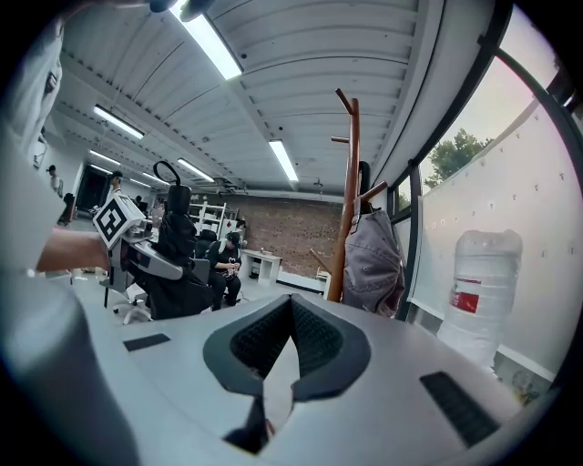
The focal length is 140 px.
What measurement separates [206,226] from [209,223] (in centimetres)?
15.2

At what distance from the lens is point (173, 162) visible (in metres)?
3.288

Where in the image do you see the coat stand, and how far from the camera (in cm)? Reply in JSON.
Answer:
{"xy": [351, 201], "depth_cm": 31.1}

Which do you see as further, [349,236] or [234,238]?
[234,238]

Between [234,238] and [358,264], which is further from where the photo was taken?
[234,238]

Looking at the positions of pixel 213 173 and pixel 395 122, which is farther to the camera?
pixel 213 173

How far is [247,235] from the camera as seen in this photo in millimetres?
4357

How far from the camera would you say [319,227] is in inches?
148.24

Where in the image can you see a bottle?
(477,282)

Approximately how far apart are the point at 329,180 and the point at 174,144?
375.4 cm

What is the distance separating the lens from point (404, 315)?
1.230 metres

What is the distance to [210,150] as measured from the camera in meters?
2.676

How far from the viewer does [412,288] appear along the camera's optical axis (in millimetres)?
1254

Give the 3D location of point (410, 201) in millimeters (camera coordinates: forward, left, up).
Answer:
(1716, -1825, 437)

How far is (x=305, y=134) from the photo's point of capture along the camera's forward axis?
1950mm

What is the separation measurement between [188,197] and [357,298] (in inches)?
14.35

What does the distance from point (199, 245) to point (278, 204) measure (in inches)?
103.81

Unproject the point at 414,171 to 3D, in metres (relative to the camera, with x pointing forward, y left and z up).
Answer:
(1.432, -1.689, 0.803)

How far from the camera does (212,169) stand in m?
3.338
